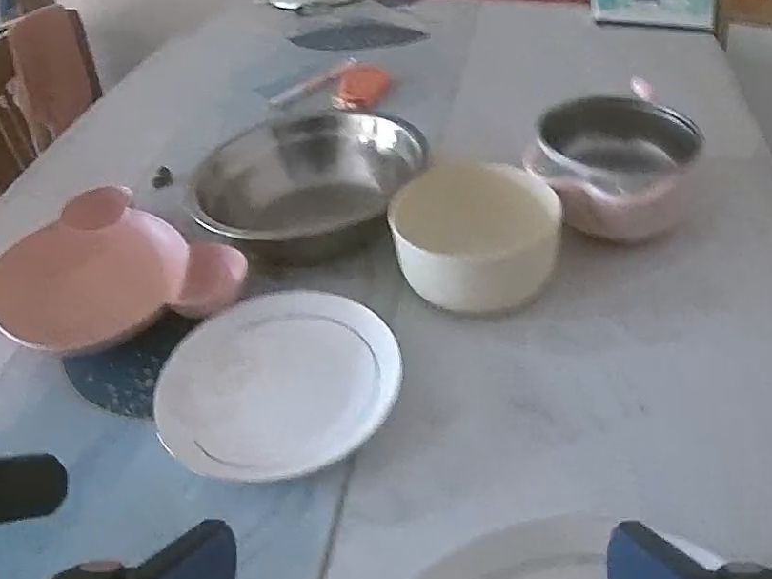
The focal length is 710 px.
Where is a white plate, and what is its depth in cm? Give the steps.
Location: (277, 384)
Opposite edges: (158, 427), (397, 347)
Span in pixels = sqrt((397 - 158)**2 + (427 - 347)**2) = 252 px
Real span ~ 15.3 cm
Distance from the camera = focal length * real span / span in pixels = 710 * 15.3 / 252 = 43.1 cm
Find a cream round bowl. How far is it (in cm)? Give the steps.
Location: (474, 230)
Opposite edges: (392, 231), (557, 245)
Span in pixels = sqrt((557 - 392)**2 + (245 - 231)**2) = 166 px
Real span ~ 10.6 cm
Distance from the camera = focal length * real span / span in pixels = 710 * 10.6 / 166 = 45.3 cm
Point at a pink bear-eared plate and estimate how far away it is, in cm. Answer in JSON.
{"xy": [92, 278], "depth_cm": 51.8}
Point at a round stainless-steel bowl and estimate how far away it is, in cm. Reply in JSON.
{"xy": [632, 139], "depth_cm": 52.4}
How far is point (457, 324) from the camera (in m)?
0.461
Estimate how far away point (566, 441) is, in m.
0.388
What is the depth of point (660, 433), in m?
0.385
